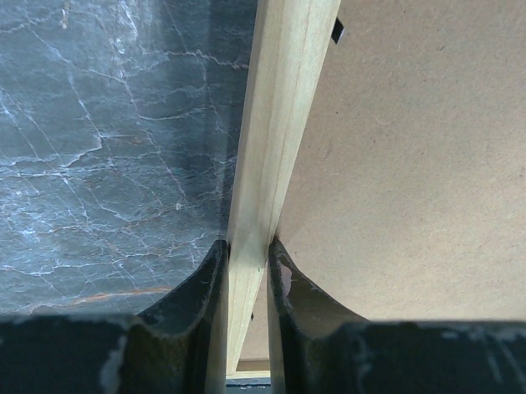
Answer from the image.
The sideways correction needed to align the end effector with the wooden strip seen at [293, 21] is 1.1 cm right.
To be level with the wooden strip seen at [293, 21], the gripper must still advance 0.5 cm.
